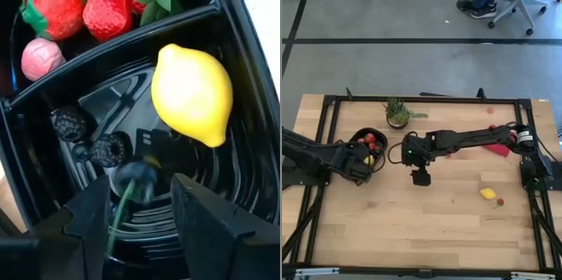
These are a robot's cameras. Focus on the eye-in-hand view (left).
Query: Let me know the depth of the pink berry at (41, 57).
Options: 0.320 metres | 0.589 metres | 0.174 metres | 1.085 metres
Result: 0.174 metres
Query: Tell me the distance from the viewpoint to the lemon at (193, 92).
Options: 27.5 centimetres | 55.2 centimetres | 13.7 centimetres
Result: 13.7 centimetres
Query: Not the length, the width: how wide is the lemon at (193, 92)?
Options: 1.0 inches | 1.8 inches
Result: 1.8 inches
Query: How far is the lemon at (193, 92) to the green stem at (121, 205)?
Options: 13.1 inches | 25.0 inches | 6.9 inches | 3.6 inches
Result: 3.6 inches
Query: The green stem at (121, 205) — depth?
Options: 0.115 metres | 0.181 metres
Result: 0.181 metres
